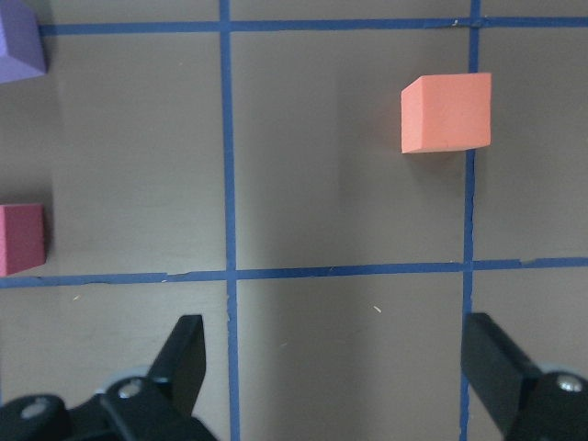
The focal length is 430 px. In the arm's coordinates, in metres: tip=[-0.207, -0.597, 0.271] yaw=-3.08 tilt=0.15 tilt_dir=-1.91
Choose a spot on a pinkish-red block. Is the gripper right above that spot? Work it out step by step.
Pinkish-red block: at (21, 220)
Where the gripper would land: (303, 238)
Offset right in the picture ≈ -0.254 m
Offset up in the picture ≈ 0.025 m
Picture right, in the arm's axes = (cos(yaw), sin(yaw)) = (cos(-3.08), sin(-3.08)) = (-0.998, -0.062)
Picture up, in the arm's axes = (-sin(yaw), cos(yaw)) = (0.062, -0.998)
Move = offset right * picture right + offset up * picture up = -0.254 * (-0.998, -0.062) + 0.025 * (0.062, -0.998) = (0.255, -0.009) m
New position = tip + move = (-0.207, -0.597) + (0.255, -0.009) = (0.048, -0.606) m
Length of the move = sqrt(0.255^2 + (-0.009)^2) = 0.255 m
Lined up (within 0.02 m)? 0.255 >= 0.02, so no
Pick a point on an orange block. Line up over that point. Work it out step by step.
Orange block: at (446, 107)
Where the gripper would land: (303, 238)
Offset right in the picture ≈ 0.119 m
Offset up in the picture ≈ 0.117 m
Picture right, in the arm's axes = (cos(yaw), sin(yaw)) = (cos(-3.08), sin(-3.08)) = (-0.998, -0.062)
Picture up, in the arm's axes = (-sin(yaw), cos(yaw)) = (0.062, -0.998)
Move = offset right * picture right + offset up * picture up = 0.119 * (-0.998, -0.062) + 0.117 * (0.062, -0.998) = (-0.112, -0.124) m
New position = tip + move = (-0.207, -0.597) + (-0.112, -0.124) = (-0.319, -0.721) m
Length of the move = sqrt((-0.112)^2 + (-0.124)^2) = 0.167 m
Already lined up (within 0.02 m)? 0.167 >= 0.02, so no
